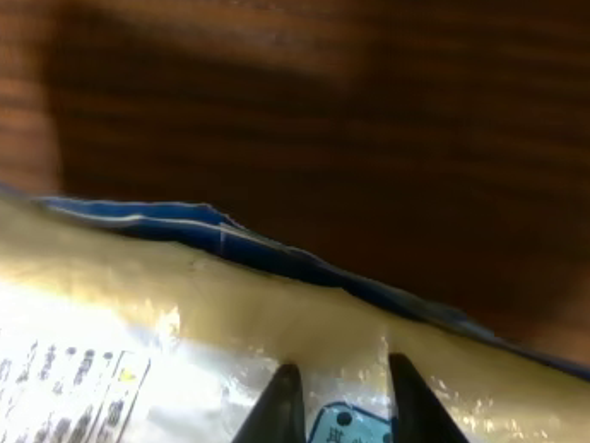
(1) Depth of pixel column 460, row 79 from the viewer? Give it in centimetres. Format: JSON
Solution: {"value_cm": 11}
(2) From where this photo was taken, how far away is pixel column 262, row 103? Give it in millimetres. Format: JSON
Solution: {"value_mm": 119}
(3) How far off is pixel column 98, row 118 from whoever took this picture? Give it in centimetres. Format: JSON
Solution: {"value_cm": 12}
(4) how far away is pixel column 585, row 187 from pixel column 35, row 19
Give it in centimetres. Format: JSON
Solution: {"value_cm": 12}
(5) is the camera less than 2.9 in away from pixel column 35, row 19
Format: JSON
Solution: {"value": false}
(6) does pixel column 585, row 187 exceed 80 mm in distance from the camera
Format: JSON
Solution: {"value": true}
